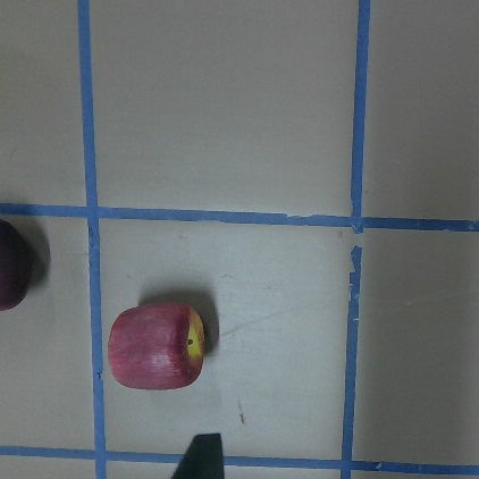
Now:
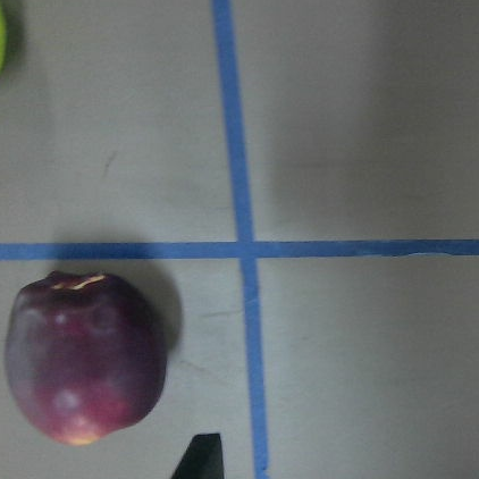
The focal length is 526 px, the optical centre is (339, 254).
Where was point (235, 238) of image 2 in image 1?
[85, 204]
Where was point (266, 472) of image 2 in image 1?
[100, 376]
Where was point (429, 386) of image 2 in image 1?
[216, 317]
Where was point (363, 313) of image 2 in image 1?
[168, 260]
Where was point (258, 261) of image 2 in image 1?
[99, 220]
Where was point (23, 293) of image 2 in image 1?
out of view
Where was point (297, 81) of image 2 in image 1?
[124, 108]
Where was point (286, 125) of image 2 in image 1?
[118, 134]
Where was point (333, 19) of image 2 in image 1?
[145, 73]
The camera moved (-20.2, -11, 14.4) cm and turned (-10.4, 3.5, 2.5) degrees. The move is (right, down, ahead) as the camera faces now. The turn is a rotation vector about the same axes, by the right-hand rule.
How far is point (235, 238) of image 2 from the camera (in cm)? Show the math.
Same point in image 1: (85, 204)
Lens distortion: small
With the camera's turn undone = (85, 204) rotated by (10.4, -3.5, -2.5) degrees = (30, 114)
Parallax in x = 30 - 235 = -205 px
Pixels from centre = 30 - 339 = -309 px
Depth = (focal length * move right - pixels from centre * move ahead) / parallax = (526 * (-20.2) - (-309) * 14.4) / (-205) = (-10625.2 - (-4449.6)) / (-205) = -6175.6 / (-205) = 30.1 cm
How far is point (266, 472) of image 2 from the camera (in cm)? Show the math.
Same point in image 1: (100, 376)
Lens distortion: small
With the camera's turn undone = (100, 376) rotated by (10.4, -3.5, -2.5) degrees = (71, 291)
Parallax in x = 71 - 266 = -195 px
Pixels from centre = 71 - 339 = -268 px
Depth = (focal length * move right - pixels from centre * move ahead) / parallax = (526 * (-20.2) - (-268) * 14.4) / (-195) = (-10625.2 - (-3859.2)) / (-195) = -6766 / (-195) = 34.7 cm
